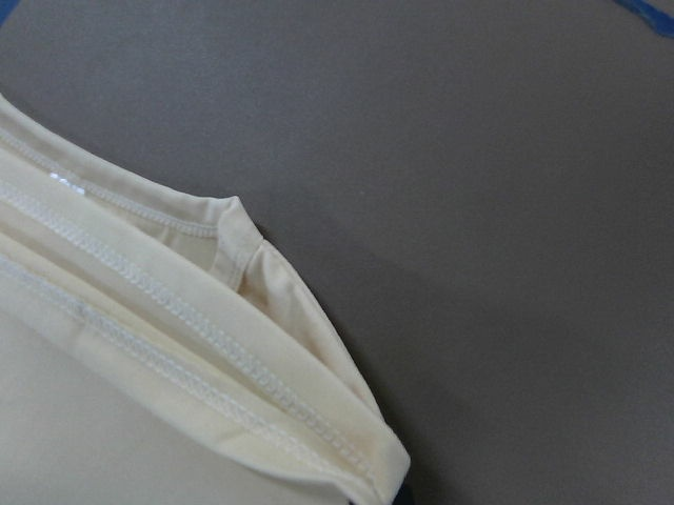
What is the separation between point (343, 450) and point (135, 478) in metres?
0.088

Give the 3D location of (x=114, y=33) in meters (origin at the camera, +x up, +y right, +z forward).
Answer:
(0.101, -0.104, 0.225)

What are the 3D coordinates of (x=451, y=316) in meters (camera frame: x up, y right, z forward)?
(-0.026, 0.046, 0.197)

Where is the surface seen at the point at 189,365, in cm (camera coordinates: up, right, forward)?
(-4.9, -6.3, 20.6)

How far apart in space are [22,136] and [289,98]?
0.124m

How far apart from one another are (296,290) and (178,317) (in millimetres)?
50

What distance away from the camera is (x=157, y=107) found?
8.62 inches

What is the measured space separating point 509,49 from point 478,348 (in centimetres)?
12.7

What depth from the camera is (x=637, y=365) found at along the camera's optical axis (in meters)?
0.189

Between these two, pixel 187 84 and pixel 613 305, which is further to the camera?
pixel 187 84

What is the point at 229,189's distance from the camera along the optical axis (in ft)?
0.693

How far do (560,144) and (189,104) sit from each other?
0.161 metres

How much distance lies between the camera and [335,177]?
8.19 inches

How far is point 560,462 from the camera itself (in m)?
0.186

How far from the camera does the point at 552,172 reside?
200 mm

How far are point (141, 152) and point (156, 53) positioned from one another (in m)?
0.047

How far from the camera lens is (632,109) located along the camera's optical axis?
20.0cm

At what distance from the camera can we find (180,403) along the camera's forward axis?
206 mm

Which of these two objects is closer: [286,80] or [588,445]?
[588,445]

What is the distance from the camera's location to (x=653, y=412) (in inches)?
7.33
